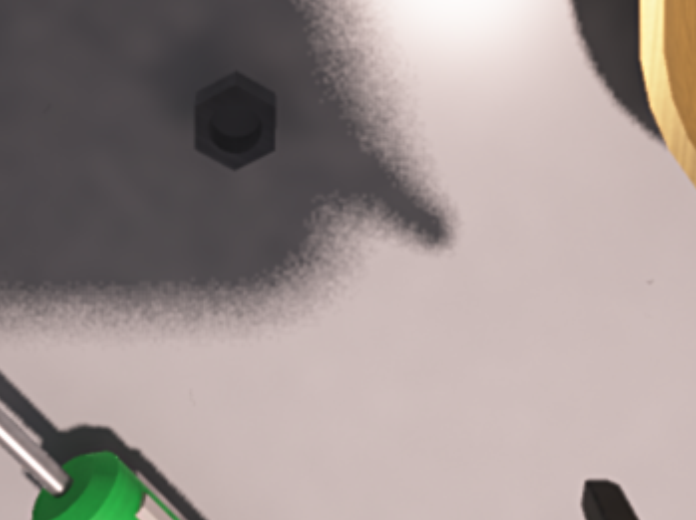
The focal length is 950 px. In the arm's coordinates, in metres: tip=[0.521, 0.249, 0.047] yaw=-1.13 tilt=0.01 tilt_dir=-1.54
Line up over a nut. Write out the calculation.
Nut: pixel (228, 144)
Going straight down, the gripper lands at: (213, 274)
Offset right in the picture ≈ 0.004 m
Offset up in the picture ≈ 0.027 m
Picture right, in the arm's axes = (cos(yaw), sin(yaw)) = (cos(-1.13), sin(-1.13)) = (0.427, -0.904)
Picture up, in the arm's axes = (-sin(yaw), cos(yaw)) = (0.904, 0.427)
Move = offset right · picture right + offset up · picture up = 0.004 · (0.427, -0.904) + 0.027 · (0.904, 0.427) = (0.026, 0.008) m
Target = tip + move = (0.521, 0.249) + (0.026, 0.008) = (0.547, 0.257) m
Length of the move = √(0.026² + 0.008²) = 0.027 m
Already lined up (within 0.02 m)? 0.027 ≥ 0.02, so no
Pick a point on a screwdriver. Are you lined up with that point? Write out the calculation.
Screwdriver: pixel (78, 501)
Going straight down, the gripper lands at: (213, 274)
Offset right in the picture ≈ -0.024 m
Offset up in the picture ≈ -0.036 m
Picture right, in the arm's axes = (cos(yaw), sin(yaw)) = (cos(-1.13), sin(-1.13)) = (0.427, -0.904)
Picture up, in the arm's axes = (-sin(yaw), cos(yaw)) = (0.904, 0.427)
Move = offset right · picture right + offset up · picture up = -0.024 · (0.427, -0.904) + (-0.036) · (0.904, 0.427) = (-0.043, 0.006) m
Target = tip + move = (0.521, 0.249) + (-0.043, 0.006) = (0.478, 0.255) m
Length of the move = √((-0.043)² + 0.006²) = 0.043 m
Lined up (within 0.02 m)? 0.043 ≥ 0.02, so no
